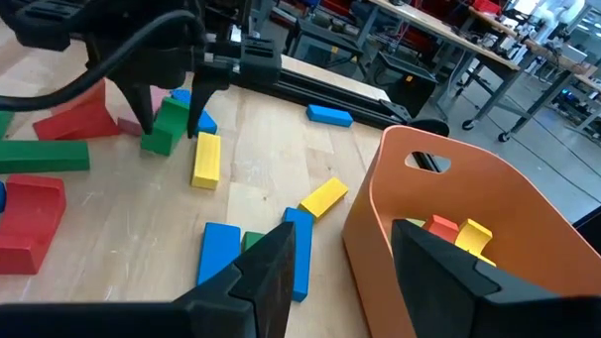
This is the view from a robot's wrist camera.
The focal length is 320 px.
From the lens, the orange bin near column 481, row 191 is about 0.362m away.
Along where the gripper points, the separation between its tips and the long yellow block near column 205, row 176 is 0.194m.
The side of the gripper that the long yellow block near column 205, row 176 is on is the left.
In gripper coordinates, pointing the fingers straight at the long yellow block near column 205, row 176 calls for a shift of 0.112m to the left and 0.050m down.
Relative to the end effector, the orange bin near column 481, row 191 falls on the right.
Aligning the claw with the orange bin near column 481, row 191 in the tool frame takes 0.182m to the right and 0.084m down.
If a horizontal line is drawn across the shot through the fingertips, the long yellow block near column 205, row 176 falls above it.
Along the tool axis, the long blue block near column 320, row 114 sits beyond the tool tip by 0.401m.
